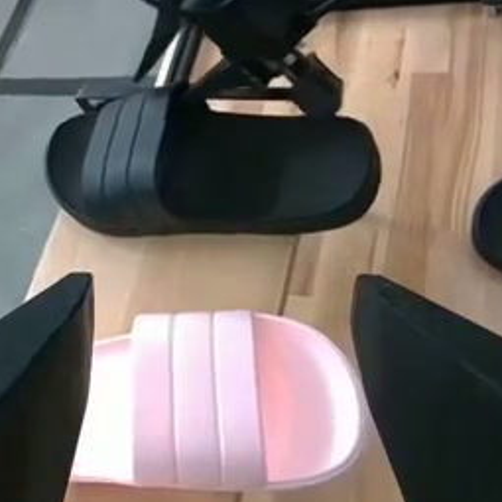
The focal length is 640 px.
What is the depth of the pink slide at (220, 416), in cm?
34.7
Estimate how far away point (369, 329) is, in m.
0.100
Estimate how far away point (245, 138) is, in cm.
49.0
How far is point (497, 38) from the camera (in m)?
0.619
